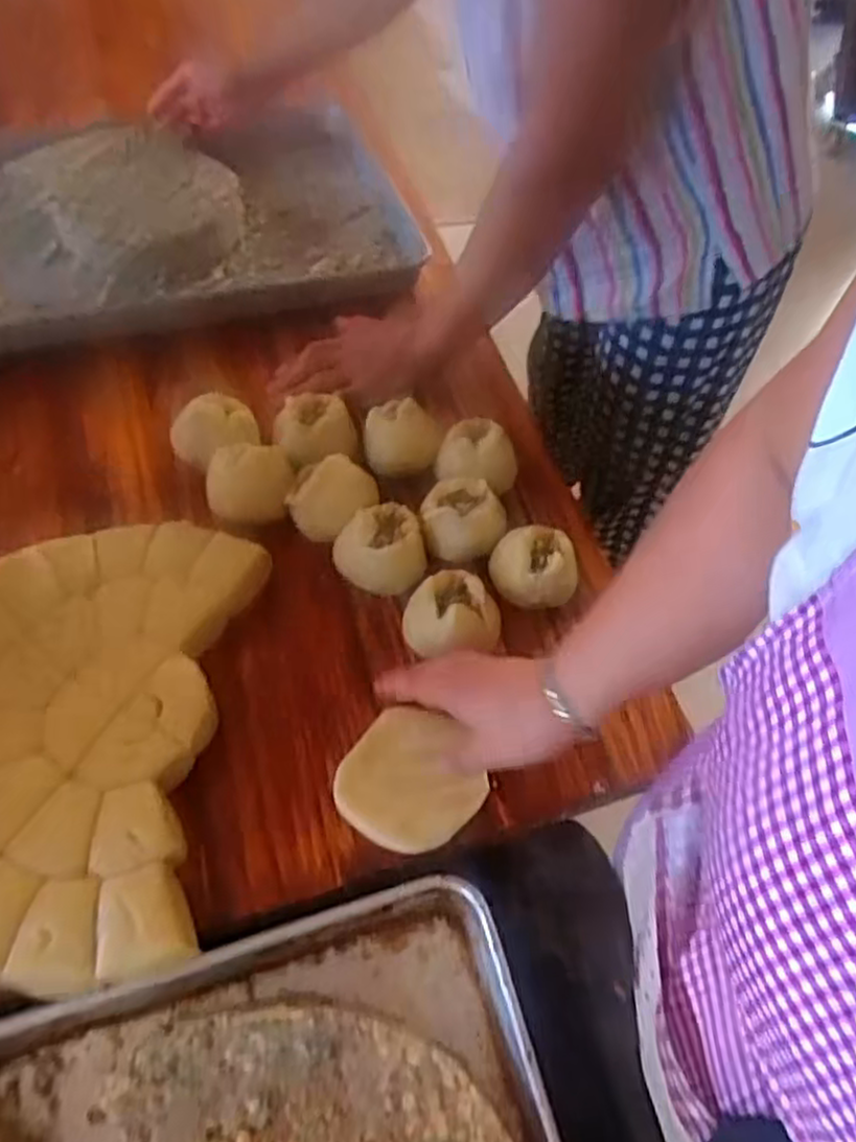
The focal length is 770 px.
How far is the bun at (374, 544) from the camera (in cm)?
66.1
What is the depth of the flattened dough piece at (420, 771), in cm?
56.0
